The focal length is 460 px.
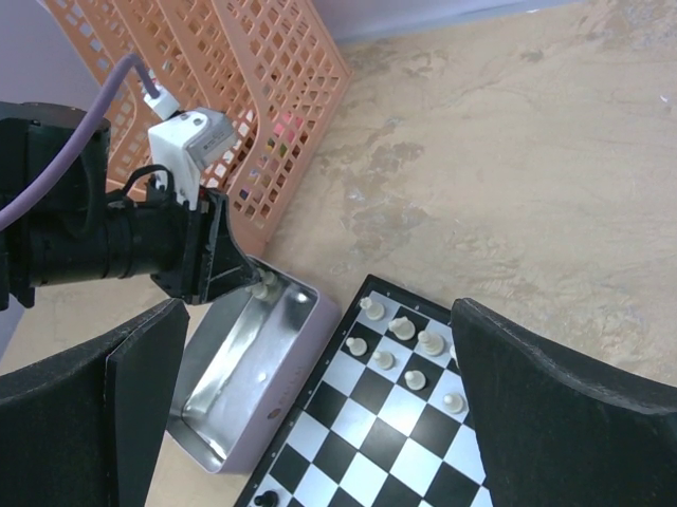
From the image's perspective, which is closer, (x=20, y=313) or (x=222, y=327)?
(x=222, y=327)

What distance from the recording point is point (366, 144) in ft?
1.780

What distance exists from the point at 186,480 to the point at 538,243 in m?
0.412

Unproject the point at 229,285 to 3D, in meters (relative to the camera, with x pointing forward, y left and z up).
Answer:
(0.423, 0.102, -0.030)

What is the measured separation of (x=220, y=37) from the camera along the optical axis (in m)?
0.520

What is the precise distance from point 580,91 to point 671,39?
87 mm

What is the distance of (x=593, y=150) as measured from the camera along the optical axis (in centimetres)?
42.4

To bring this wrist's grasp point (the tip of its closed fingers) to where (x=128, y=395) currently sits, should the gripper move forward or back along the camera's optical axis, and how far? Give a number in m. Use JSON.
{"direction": "back", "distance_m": 0.047}

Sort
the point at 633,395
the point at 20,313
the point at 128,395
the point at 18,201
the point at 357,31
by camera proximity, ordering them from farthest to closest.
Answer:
the point at 20,313
the point at 357,31
the point at 18,201
the point at 128,395
the point at 633,395

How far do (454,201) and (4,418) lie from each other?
0.439m

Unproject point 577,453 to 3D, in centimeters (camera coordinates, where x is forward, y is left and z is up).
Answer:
(7.8, -4.1, -3.4)

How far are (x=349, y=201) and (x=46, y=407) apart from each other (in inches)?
18.03

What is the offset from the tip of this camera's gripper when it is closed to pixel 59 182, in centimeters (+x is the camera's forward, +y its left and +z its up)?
(12.6, 16.5, 6.2)

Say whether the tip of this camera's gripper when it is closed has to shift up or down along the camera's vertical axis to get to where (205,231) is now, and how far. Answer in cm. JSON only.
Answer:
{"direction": "up", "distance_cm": 3.5}

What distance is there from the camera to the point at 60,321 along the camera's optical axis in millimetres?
650

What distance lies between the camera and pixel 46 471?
0.235 feet

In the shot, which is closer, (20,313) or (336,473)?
(336,473)

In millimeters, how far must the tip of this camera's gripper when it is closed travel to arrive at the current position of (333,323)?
301

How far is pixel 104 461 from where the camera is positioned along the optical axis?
3.58 inches

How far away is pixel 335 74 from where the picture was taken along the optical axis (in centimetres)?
57.4

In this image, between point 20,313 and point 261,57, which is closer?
point 261,57

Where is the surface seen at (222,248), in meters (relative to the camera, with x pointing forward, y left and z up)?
(0.396, 0.101, 0.004)

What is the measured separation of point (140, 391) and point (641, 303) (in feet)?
1.228

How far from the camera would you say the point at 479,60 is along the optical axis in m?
0.524

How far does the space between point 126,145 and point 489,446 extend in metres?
0.627

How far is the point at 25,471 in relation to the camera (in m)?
0.066

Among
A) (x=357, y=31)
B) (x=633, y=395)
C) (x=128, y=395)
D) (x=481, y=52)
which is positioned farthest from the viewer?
(x=357, y=31)
